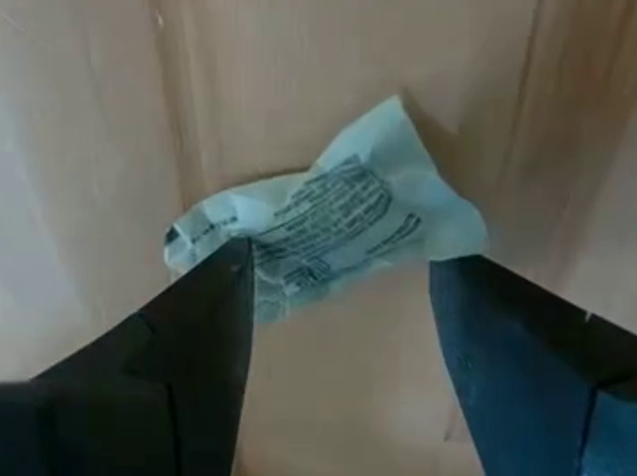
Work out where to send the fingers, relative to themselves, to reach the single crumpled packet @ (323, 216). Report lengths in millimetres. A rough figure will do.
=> 5 millimeters to the left, 12 millimeters up and 4 millimeters back
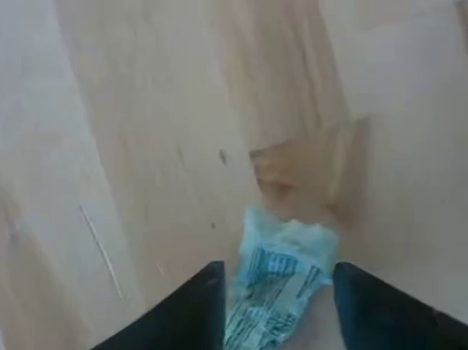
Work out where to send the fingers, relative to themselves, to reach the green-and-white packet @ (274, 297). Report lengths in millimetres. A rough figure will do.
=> 3 millimeters to the left, 2 millimeters down and 7 millimeters back
